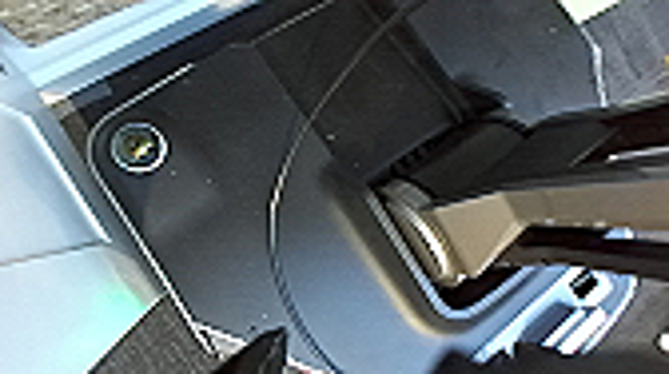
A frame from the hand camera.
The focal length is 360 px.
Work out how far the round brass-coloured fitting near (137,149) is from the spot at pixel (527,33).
Straight line: 52.4 cm.
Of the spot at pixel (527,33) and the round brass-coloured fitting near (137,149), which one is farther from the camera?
The spot at pixel (527,33) sits farther back.
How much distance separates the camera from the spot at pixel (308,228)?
40.1 cm.
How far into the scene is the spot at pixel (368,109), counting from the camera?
Its depth is about 46.8 cm.
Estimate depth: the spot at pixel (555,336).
Maybe 40.4 cm.
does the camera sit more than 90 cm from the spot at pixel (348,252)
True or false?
false
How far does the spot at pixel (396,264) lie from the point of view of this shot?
I'd estimate 39.5 cm.
